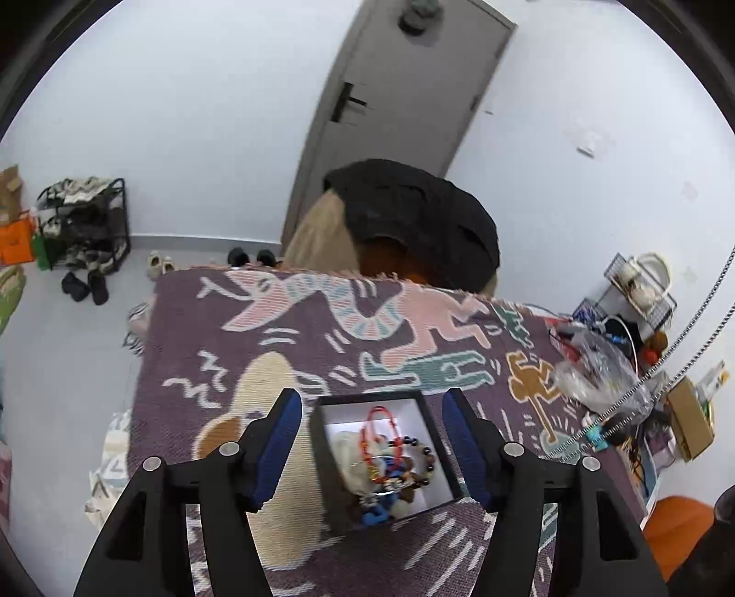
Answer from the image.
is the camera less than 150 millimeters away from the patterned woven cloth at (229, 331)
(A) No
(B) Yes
(A)
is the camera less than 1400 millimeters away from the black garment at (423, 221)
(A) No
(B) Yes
(B)
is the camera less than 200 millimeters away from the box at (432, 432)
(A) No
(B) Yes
(A)
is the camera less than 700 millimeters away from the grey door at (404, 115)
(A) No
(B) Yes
(A)
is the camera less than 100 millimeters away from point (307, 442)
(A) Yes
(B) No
(B)
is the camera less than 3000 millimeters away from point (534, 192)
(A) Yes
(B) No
(A)
